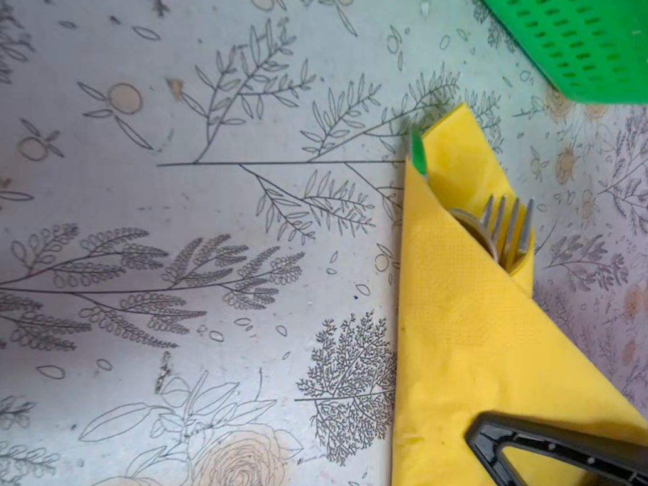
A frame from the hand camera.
depth of the spot at pixel (491, 2) relative to the spot at pixel (451, 254), how much more
Roughly is fine. Write numbers in words.
Answer: Three centimetres
depth of the spot at pixel (618, 314) relative to the napkin at (464, 347), how much more
Roughly is fine. Write numbers in words.
Answer: Thirteen centimetres
Based on this photo, what's the distance between the spot at pixel (312, 32) and the napkin at (464, 347)? Roughly is fine. Write numbers in words.
Answer: Thirteen centimetres
